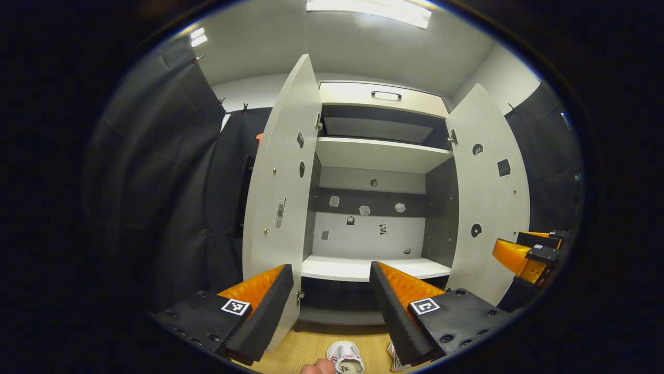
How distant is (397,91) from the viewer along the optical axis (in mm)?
502

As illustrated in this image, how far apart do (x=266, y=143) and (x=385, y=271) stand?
0.742ft

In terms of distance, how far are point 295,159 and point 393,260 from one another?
607 millimetres

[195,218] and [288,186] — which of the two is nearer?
[288,186]

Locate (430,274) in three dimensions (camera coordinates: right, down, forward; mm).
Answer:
(307, 292, 386)

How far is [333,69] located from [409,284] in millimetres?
2564

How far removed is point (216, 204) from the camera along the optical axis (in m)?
0.823

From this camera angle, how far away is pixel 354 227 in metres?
0.709

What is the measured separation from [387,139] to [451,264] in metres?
0.683

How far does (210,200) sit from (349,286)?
3.050 ft

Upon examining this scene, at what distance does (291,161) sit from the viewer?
0.308m

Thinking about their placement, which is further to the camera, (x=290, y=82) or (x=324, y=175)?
(x=324, y=175)

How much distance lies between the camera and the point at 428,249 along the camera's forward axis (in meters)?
0.592

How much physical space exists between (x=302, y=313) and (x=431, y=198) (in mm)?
742

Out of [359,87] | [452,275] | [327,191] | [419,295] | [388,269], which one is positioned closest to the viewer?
[419,295]

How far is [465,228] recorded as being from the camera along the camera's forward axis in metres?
0.366

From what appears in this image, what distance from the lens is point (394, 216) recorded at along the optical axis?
701mm

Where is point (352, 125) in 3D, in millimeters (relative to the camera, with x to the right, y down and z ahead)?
(93, -324, 671)

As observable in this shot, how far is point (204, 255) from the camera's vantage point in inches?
27.49

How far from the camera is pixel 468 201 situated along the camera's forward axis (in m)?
0.371

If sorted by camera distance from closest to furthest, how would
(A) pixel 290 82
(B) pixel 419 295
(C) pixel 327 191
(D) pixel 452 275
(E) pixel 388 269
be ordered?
(B) pixel 419 295 → (E) pixel 388 269 → (A) pixel 290 82 → (D) pixel 452 275 → (C) pixel 327 191

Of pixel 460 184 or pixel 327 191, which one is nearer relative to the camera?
pixel 460 184

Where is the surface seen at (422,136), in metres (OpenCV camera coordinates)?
(0.432, -0.291, 0.666)
